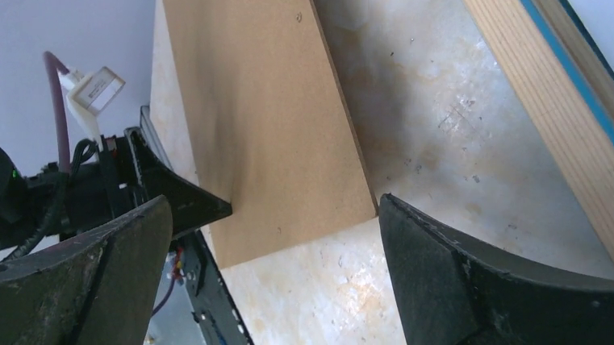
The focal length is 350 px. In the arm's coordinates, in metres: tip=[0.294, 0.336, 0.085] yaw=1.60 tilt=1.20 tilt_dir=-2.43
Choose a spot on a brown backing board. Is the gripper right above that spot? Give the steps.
Brown backing board: at (589, 160)
Spot straight below the gripper: (363, 191)
Gap right in the image ≈ 0.092 m
Gap up in the image ≈ 0.022 m
Image right, in the arm's axes = (cos(yaw), sin(yaw)) = (cos(1.60), sin(1.60)) = (-0.029, 1.000)
Image up, in the arm's axes = (-sin(yaw), cos(yaw)) = (-1.000, -0.029)
Move = gap right × image right + gap up × image up = 0.092 × (-0.029, 1.000) + 0.022 × (-1.000, -0.029) = (-0.025, 0.091) m
Goal = tip + move = (0.294, 0.336) + (-0.025, 0.091) = (0.269, 0.427) m
Distance to move = √((-0.025)² + 0.091²) = 0.094 m
Lined up (within 0.02 m)? 0.094 ≥ 0.02, so no
